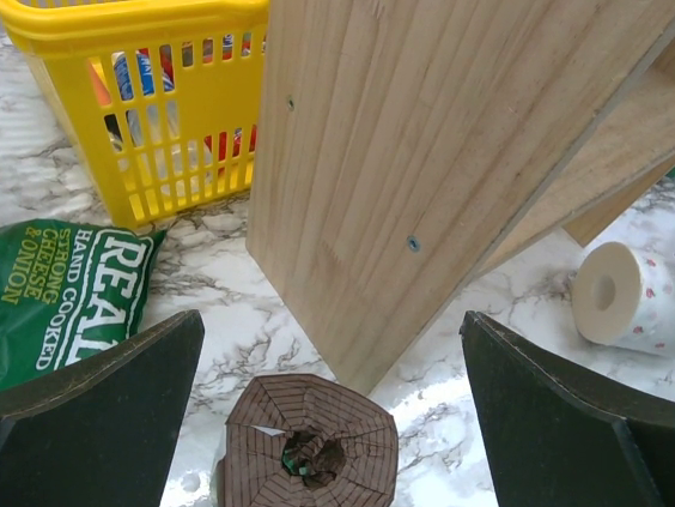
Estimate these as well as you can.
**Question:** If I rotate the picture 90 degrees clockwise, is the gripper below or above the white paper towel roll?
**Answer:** above

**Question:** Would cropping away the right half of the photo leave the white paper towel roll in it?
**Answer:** no

